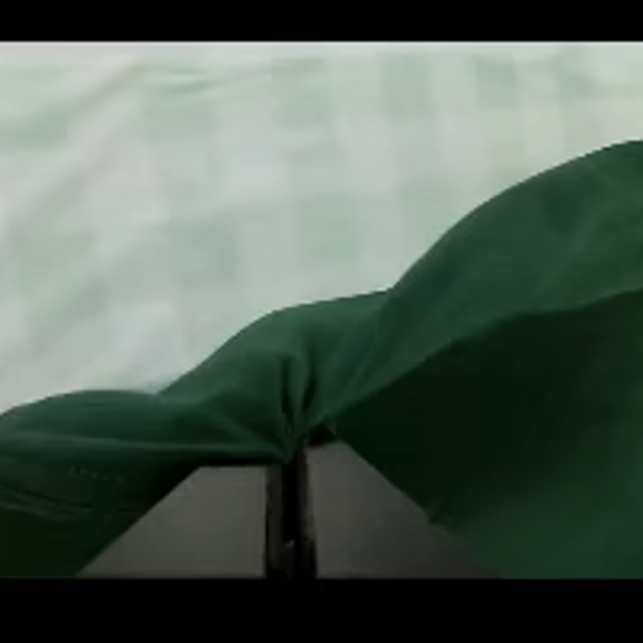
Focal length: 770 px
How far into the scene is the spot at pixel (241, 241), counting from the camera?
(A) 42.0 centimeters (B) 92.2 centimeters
A
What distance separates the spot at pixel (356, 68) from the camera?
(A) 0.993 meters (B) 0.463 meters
B
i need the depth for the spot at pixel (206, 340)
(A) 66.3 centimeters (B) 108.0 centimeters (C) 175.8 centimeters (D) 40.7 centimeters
D
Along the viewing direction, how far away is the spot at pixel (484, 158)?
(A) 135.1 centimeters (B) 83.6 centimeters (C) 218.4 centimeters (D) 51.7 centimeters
D
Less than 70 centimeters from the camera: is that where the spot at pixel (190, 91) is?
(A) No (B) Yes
B
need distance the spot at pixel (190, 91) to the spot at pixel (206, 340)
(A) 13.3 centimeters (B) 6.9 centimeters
A
